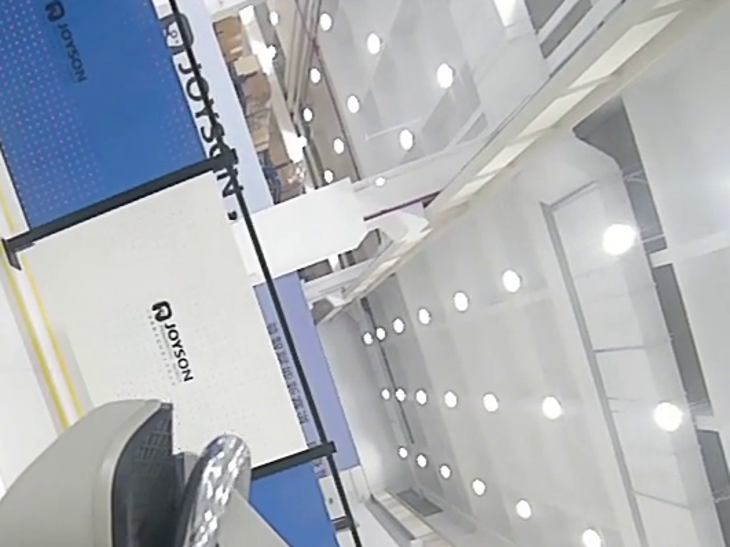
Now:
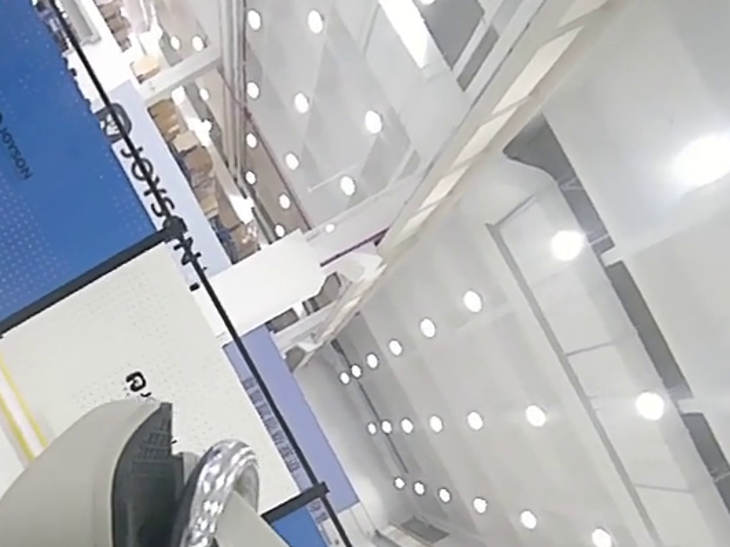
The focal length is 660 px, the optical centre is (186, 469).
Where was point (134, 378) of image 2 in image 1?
[160, 307]
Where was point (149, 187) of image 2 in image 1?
[203, 108]
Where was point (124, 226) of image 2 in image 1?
[173, 147]
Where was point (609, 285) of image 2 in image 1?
[653, 287]
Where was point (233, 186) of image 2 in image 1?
[288, 121]
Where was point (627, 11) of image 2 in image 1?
[729, 4]
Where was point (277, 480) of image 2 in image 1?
[286, 431]
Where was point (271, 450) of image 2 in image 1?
[285, 401]
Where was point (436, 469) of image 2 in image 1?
[442, 444]
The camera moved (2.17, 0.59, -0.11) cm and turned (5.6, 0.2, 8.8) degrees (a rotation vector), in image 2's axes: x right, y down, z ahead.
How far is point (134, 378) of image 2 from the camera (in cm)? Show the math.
In image 1: (160, 307)
Lens distortion: small
Corrected for the turn = (160, 307) rotated by (-5.6, -0.2, -8.8) degrees = (139, 380)
Disparity in x = 139 - 134 = 5 px, too small to triangulate
Estimated depth ≈ 303.6 cm
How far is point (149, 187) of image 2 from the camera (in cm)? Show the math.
In image 1: (203, 108)
Lens distortion: small
Corrected for the turn = (203, 108) rotated by (-5.6, -0.2, -8.8) degrees = (152, 189)
Disparity in x = 152 - 149 = 3 px, too small to triangulate
Estimated depth ≈ 295.7 cm
